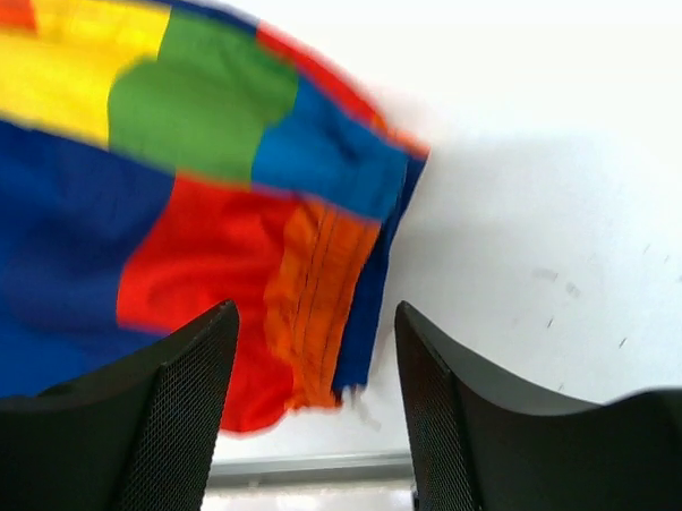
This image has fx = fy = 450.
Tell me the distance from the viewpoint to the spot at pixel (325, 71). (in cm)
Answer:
approximately 20.8cm
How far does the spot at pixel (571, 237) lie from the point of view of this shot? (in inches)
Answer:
approximately 10.3in
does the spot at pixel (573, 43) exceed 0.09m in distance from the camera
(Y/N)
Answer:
Y
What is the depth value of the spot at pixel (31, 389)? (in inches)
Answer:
approximately 9.6in
